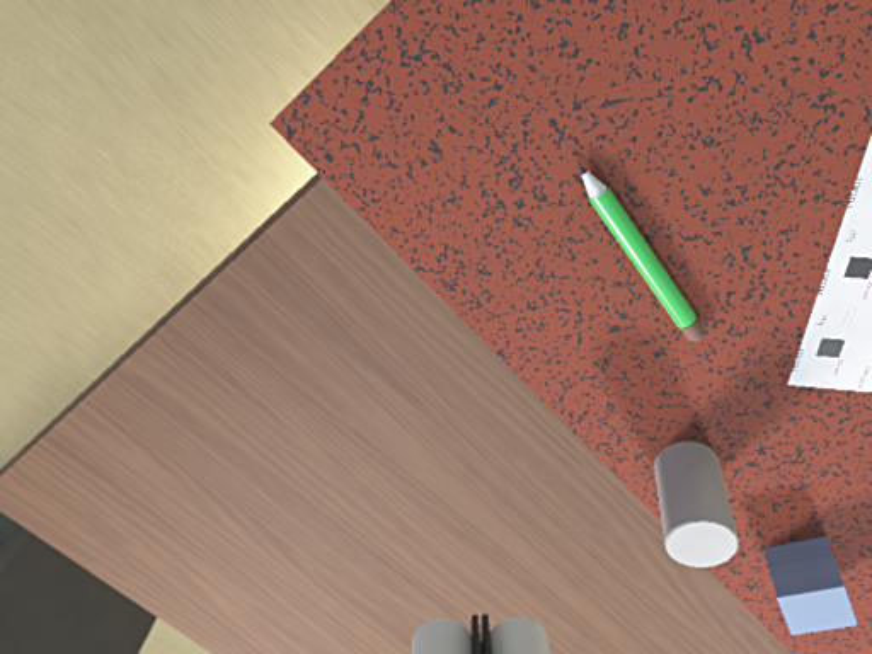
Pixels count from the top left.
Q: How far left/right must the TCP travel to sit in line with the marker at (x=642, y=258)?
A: Right: 10.7 cm.
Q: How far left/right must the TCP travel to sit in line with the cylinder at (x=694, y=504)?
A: Right: 14.4 cm.
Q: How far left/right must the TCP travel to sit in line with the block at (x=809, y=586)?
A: Right: 23.4 cm.
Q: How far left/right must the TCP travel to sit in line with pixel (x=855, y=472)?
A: Right: 25.8 cm.
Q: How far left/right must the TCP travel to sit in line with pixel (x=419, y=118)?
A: Left: 0.8 cm.
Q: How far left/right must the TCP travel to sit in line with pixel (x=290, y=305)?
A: Left: 8.7 cm.
